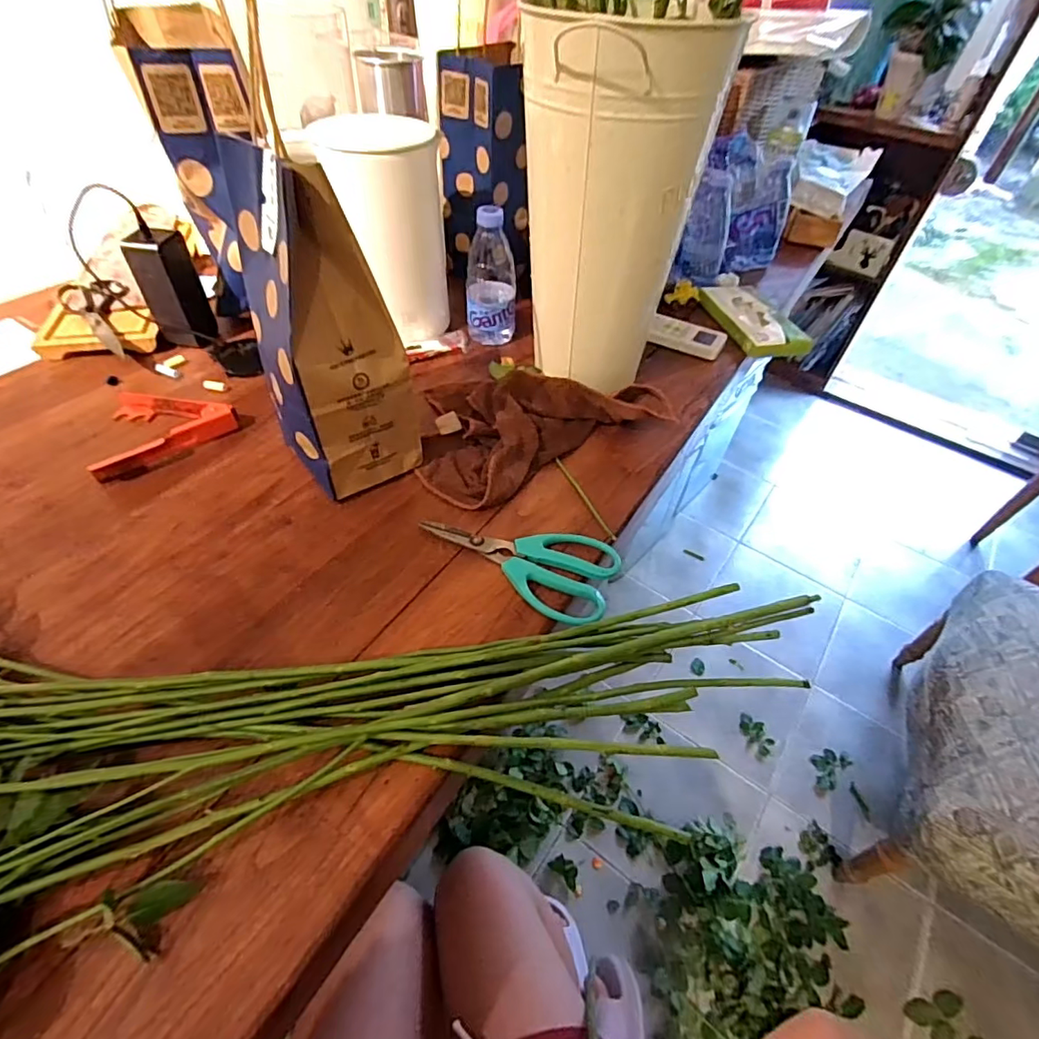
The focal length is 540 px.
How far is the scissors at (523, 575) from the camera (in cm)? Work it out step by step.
Edges: (427, 532), (613, 547)
Actual size across the line of sight ≈ 16.5 cm
Size in pixels = √((613 - 427)² + (547 - 532)²) = 187 px
Distance = focal length · actual size / size in pixels = 540 · 16.5 / 187 = 47.6 cm
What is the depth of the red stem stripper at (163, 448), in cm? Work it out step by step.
Edges: (87, 469), (231, 405)
Actual size across the line of sight ≈ 17.1 cm
Size in pixels = √((231 - 87)² + (469 - 405)²) = 158 px
Distance = focal length · actual size / size in pixels = 540 · 17.1 / 158 = 58.4 cm
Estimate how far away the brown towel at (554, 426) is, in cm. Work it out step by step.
Edges: (417, 470), (664, 396)
Actual size across the line of sight ≈ 29.0 cm
Size in pixels = √((664 - 417)² + (470 - 396)²) = 258 px
Distance = focal length · actual size / size in pixels = 540 · 29.0 / 258 = 60.7 cm
